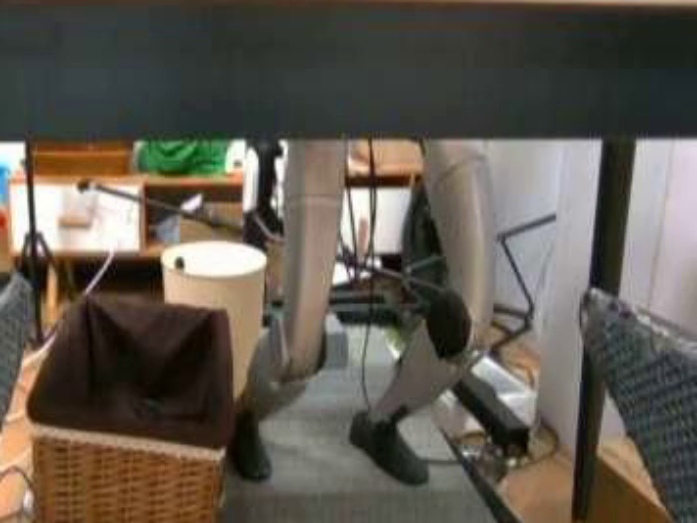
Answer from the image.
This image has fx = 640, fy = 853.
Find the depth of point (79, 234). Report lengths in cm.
219.2 centimeters
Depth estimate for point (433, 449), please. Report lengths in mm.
1419 millimeters
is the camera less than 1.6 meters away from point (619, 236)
Yes
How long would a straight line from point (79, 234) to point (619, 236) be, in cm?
177.6 centimeters
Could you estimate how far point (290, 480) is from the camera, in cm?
126.5 centimeters
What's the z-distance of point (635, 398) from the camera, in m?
0.125 meters
